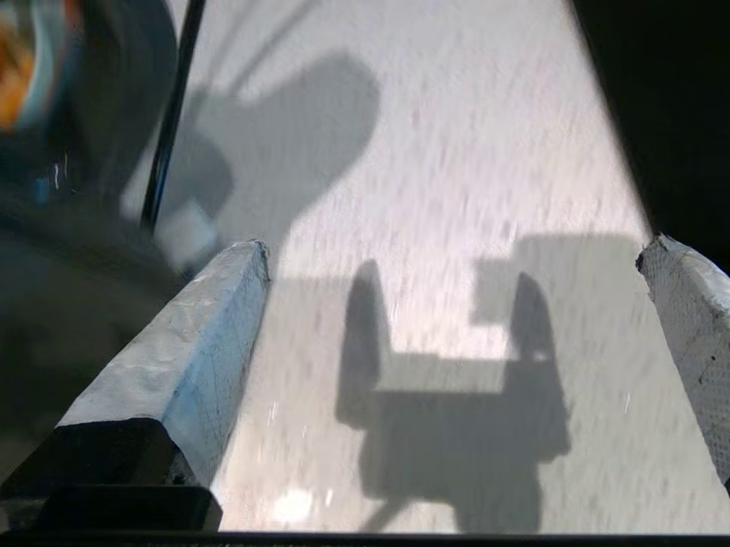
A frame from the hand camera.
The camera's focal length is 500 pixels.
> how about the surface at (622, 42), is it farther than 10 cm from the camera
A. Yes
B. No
A
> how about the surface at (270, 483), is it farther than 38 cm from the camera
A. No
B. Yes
A
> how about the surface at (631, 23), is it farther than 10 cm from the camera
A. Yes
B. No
A
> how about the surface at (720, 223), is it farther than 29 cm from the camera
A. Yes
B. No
B
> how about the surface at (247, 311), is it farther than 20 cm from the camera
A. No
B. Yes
A
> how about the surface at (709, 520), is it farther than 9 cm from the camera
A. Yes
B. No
A
